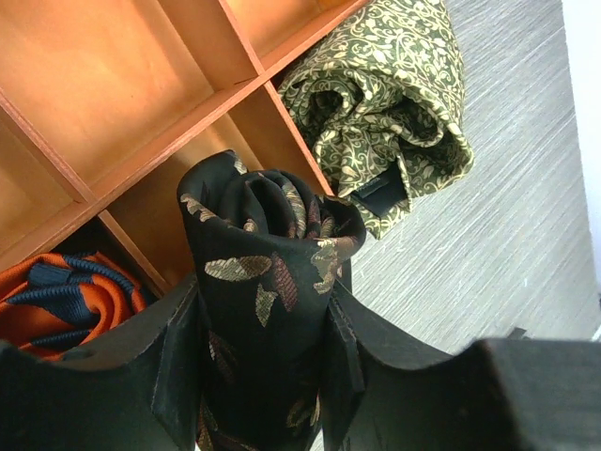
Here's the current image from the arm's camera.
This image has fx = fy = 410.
<question>Give me the range from the camera to the spot at pixel x=172, y=148. Answer in millimetres.</question>
<answer>About 144 millimetres</answer>
<question>Let me know the depth of the spot at pixel x=89, y=280. Answer in millimetres.</question>
<answer>About 115 millimetres</answer>
<question>Out of the spot at pixel x=106, y=51 and the spot at pixel x=309, y=406, which is closer in?</question>
<answer>The spot at pixel x=309, y=406</answer>
<question>Depth check: which is nearer the camera, the spot at pixel x=287, y=72 or the spot at pixel x=329, y=296?</question>
<answer>The spot at pixel x=329, y=296</answer>
<question>What's the depth of the spot at pixel x=24, y=287 in this frame? Answer in millimetres.</question>
<answer>About 114 millimetres</answer>
<question>The spot at pixel x=172, y=148 and the spot at pixel x=89, y=280: distance? Answer in millimetres.</question>
<answer>About 55 millimetres</answer>
